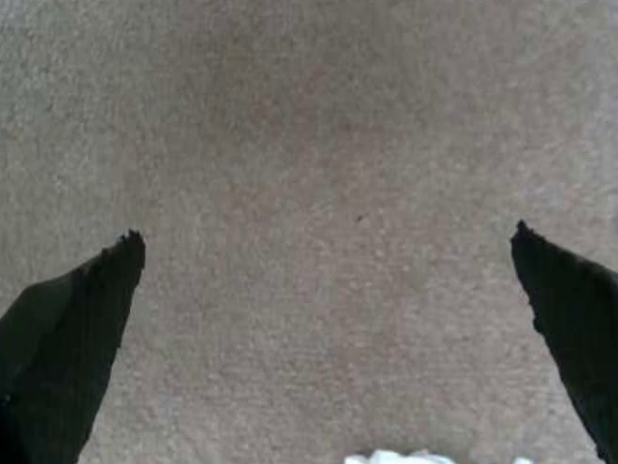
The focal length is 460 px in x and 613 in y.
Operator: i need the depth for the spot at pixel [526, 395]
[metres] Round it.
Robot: About 0.22 m from the camera.
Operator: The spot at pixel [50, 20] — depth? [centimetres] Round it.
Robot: The camera is 23 cm from the spot at pixel [50, 20].
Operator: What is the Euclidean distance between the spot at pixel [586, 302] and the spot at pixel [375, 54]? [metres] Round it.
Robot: The distance is about 0.15 m.
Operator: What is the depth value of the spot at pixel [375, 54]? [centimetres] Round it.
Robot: About 23 cm.
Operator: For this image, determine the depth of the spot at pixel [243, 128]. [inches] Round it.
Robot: Looks like 9 in.
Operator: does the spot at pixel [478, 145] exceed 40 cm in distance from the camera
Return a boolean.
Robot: False
